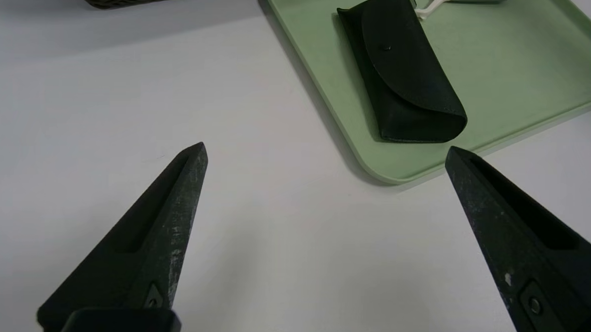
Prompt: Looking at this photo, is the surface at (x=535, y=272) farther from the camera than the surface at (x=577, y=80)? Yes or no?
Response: No.

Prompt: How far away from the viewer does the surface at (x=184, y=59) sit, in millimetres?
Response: Around 299 millimetres.

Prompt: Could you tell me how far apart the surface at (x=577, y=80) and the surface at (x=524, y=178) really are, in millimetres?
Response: Around 168 millimetres.

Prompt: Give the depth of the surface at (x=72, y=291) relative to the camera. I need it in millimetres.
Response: Around 65 millimetres.

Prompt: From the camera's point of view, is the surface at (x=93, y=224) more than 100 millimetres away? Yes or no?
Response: Yes.

